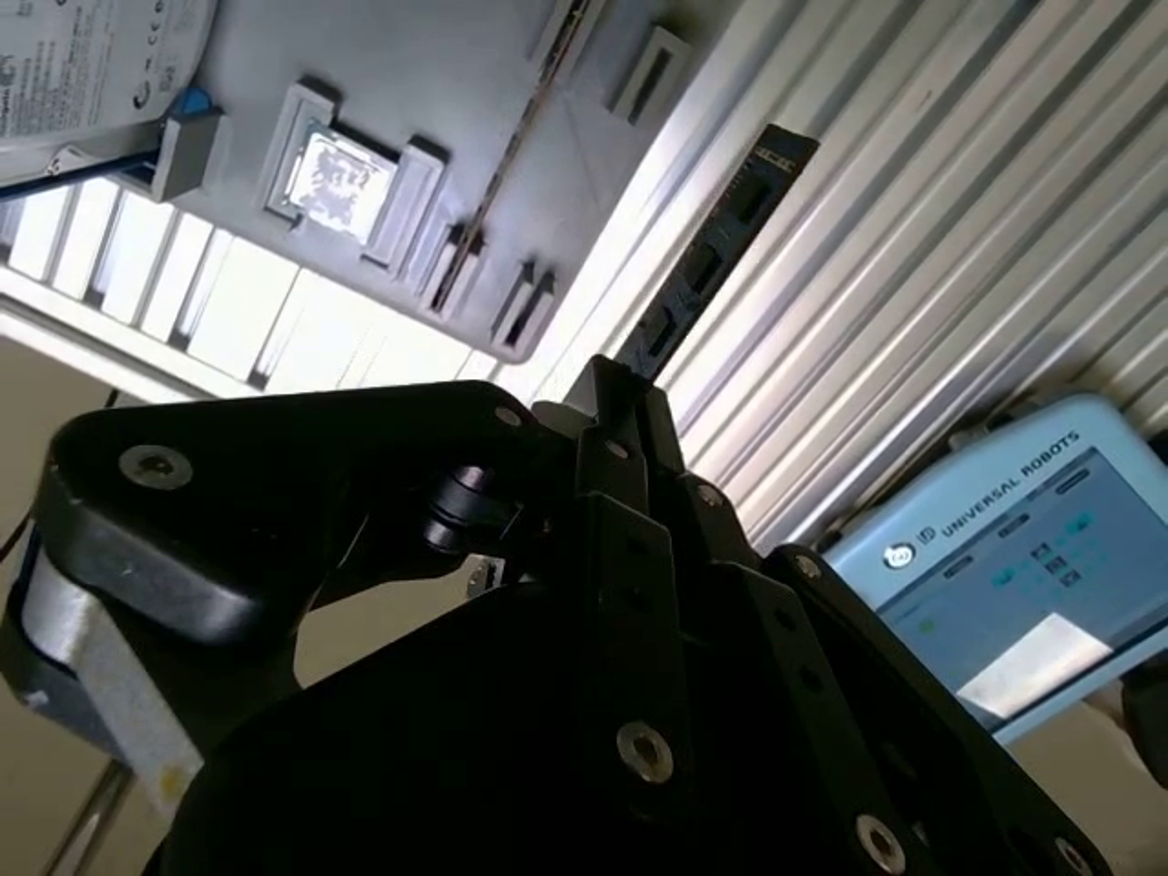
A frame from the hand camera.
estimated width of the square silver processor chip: 3.7 centimetres
